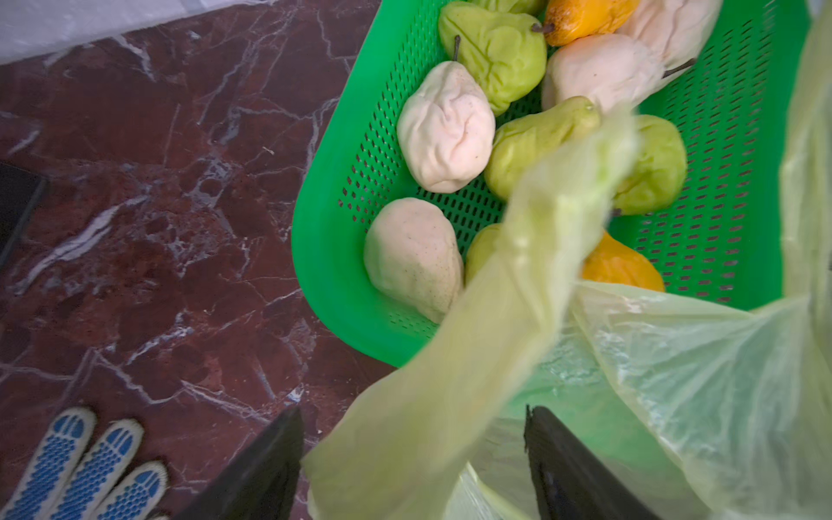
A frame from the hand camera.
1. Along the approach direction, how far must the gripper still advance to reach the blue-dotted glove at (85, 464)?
6.6cm
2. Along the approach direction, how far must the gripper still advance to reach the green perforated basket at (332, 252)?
9.2cm
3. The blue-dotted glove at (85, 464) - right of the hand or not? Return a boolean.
false
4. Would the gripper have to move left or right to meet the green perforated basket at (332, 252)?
left
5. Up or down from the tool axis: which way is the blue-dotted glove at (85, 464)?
down
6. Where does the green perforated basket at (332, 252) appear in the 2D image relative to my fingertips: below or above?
above
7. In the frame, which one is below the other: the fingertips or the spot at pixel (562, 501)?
the spot at pixel (562, 501)
